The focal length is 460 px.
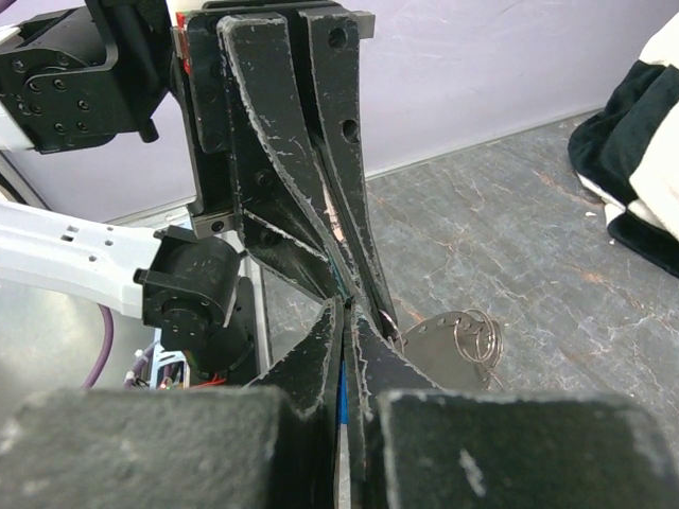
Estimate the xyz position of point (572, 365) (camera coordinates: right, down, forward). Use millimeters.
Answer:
(203, 97, 393)

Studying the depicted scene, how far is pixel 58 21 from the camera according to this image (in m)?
0.26

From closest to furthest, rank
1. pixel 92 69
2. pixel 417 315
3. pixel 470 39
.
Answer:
pixel 92 69, pixel 417 315, pixel 470 39

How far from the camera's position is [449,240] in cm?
52.9

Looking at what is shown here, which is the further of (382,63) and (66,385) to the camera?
(382,63)

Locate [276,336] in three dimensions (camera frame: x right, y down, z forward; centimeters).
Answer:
(-6.6, 8.7, 48.7)

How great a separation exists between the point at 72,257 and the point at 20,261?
3.7 centimetres

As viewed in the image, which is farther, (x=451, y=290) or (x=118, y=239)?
(x=451, y=290)

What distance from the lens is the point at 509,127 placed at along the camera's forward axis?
0.73 m

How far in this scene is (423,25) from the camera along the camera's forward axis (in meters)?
0.60

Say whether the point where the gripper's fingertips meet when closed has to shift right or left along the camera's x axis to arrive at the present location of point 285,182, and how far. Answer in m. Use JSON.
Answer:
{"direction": "left", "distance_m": 0.021}

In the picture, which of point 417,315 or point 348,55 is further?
point 417,315

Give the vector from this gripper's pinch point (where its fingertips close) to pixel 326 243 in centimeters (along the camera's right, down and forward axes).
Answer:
(-0.6, -2.1, 1.8)

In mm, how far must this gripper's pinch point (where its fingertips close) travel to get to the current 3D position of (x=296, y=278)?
53

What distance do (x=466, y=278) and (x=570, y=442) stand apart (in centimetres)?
47.1

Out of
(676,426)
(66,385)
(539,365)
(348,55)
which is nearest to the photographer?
(348,55)

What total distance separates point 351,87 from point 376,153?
21.88 inches

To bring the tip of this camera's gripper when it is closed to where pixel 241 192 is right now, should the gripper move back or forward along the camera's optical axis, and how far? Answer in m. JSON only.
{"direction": "forward", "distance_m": 0.042}

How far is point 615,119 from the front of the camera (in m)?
0.53

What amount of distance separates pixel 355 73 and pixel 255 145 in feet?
0.15

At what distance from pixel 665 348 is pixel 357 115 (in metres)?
0.37

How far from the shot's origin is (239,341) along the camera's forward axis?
1.467 feet

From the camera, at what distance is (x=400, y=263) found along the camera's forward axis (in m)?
0.52

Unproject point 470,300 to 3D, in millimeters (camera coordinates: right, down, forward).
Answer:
(134, 47, 464)

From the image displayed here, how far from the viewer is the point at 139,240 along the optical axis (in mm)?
378

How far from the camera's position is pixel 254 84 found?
154 mm

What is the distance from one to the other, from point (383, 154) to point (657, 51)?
0.37 m
